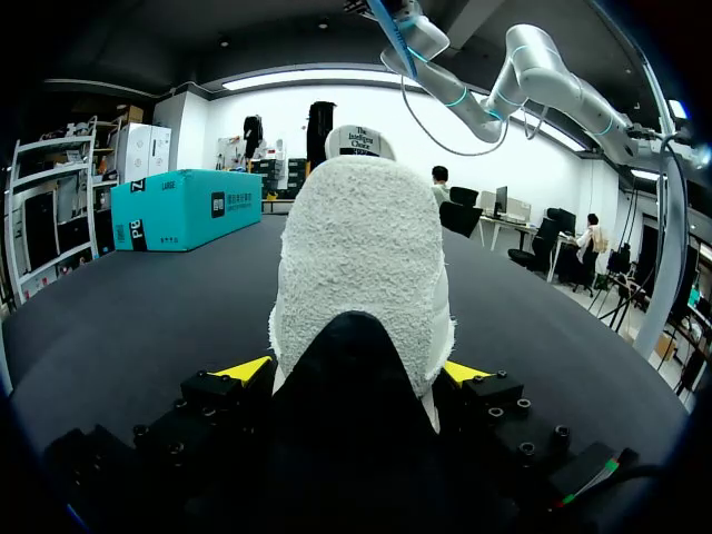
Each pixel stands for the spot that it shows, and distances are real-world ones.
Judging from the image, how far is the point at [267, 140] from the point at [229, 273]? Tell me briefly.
About 3.32 m.
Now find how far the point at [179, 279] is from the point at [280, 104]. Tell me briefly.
roughly 3.52 m
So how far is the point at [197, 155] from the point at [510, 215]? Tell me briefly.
Best guess: 4.95 m.
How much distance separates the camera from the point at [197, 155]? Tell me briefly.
About 2.70 m from the camera.
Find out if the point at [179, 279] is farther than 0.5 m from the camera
no
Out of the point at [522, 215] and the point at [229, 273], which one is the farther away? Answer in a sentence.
I'd go with the point at [522, 215].
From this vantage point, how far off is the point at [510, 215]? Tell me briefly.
Somewhere near 3.00 m.
